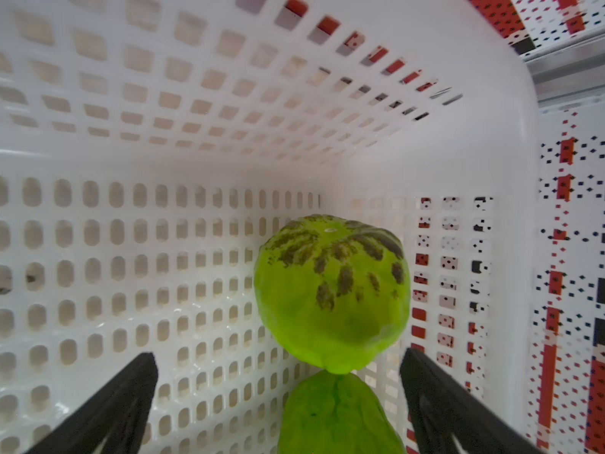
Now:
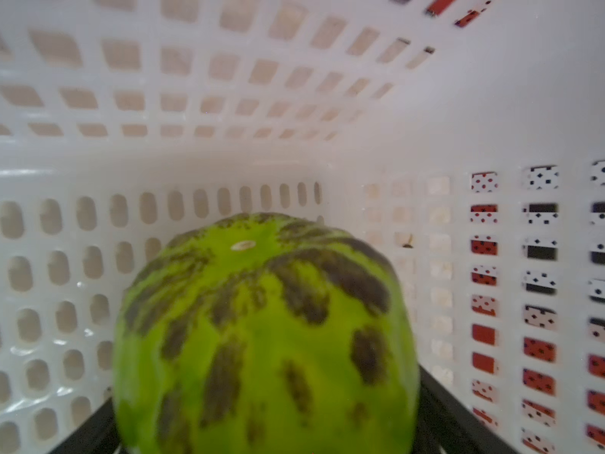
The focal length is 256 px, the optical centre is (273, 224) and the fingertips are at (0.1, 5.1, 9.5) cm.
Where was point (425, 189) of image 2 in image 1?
[390, 205]
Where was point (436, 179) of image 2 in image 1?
[397, 199]
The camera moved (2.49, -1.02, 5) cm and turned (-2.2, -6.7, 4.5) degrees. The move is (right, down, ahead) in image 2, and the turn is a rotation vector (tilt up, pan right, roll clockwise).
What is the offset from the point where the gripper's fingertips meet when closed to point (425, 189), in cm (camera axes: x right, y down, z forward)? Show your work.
In image 1: (390, 205)
Lens distortion: small
With the camera's turn undone = (390, 205) rotated by (2.2, 6.7, -4.5) degrees = (427, 183)
Parallax in y = 183 - 189 = -6 px, too small to triangulate
Estimated depth ≈ 10.5 cm
Right of the camera = (x - centre x) × depth / focal length = (425 - 273) × 10.5 / 256 = 6.2 cm
Down from the camera = (y - centre y) × depth / focal length = (189 - 224) × 10.5 / 256 = -1.4 cm
Offset = (right, down, depth) - fingertips = (6.2, -1.4, 10.5) - (0.1, 5.1, 9.5) = (6.1, -6.5, 1.0) cm
Would the fingertips close on that exact spot? no
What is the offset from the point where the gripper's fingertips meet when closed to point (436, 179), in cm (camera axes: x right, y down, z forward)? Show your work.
In image 1: (397, 199)
Lens distortion: small
With the camera's turn undone = (397, 199) rotated by (2.2, 6.7, -4.5) degrees = (434, 175)
Parallax in y = 175 - 179 = -4 px, too small to triangulate
Estimated depth ≈ 10.1 cm
Right of the camera ≈ 6.4 cm
Down from the camera ≈ -1.6 cm
Offset = (right, down, depth) - fingertips = (6.4, -1.6, 10.1) - (0.1, 5.1, 9.5) = (6.3, -6.7, 0.6) cm
Would the fingertips close on that exact spot? no
